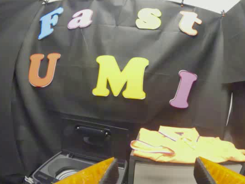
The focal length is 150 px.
The depth of the dark washing machine located at column 64, row 171 is 62.3 centimeters.
The z-distance from the camera to the crumpled yellow garment located at column 188, row 145 is 44.8 centimeters.
Between the surface at column 48, row 75 and the surface at column 212, row 136, the one lying at greater depth is the surface at column 48, row 75.
The surface at column 82, row 36 sits 103.0 centimeters from the camera.
The camera sees the surface at column 96, row 34 at a depth of 102.4 centimeters.
The surface at column 174, row 34 has a depth from the camera of 102.4 centimeters.
The dark washing machine located at column 64, row 171 lies at a distance from the crumpled yellow garment located at column 188, row 145 of about 64.2 centimeters.
